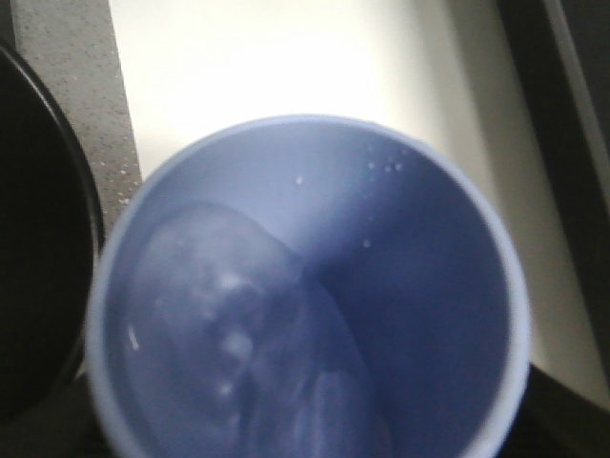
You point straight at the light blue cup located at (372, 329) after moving 0.6 inches to the right and 0.2 inches up.
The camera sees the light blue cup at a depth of 4.6 inches.
